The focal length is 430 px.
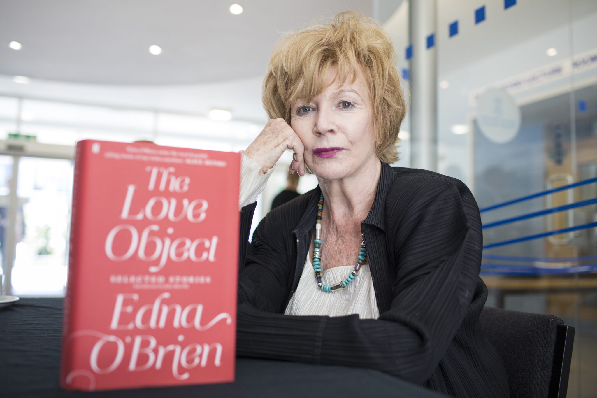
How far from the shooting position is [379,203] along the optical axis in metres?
1.04

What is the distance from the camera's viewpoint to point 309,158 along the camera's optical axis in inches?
45.0

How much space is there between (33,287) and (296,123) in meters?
7.57

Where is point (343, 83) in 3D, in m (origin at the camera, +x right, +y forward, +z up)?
(0.11, 1.09, 0.29)

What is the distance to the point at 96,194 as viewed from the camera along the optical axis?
1.49 feet

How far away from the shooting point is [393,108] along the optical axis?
3.96 ft

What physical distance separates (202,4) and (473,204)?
363cm

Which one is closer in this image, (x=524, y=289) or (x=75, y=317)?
(x=75, y=317)

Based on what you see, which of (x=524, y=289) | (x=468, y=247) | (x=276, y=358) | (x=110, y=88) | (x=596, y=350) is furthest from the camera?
(x=110, y=88)

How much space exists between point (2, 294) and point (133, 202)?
1.08m

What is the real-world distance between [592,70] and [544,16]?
0.47 meters

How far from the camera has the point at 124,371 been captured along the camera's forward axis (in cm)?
45

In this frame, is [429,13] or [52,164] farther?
[52,164]

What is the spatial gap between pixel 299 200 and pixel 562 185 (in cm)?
175

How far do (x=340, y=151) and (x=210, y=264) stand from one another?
675 mm

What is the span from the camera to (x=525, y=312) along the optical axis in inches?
40.8

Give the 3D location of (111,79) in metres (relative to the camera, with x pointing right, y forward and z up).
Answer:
(-2.58, 5.87, 1.65)

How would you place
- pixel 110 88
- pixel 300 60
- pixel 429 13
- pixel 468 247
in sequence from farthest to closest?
pixel 110 88 → pixel 429 13 → pixel 300 60 → pixel 468 247

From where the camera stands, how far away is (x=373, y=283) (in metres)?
0.98

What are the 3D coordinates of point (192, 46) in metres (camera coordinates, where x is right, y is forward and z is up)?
(-1.18, 4.72, 1.69)

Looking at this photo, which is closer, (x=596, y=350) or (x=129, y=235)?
(x=129, y=235)

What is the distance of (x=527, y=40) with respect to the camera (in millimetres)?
2512

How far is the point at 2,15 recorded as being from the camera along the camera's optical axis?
13.6 feet
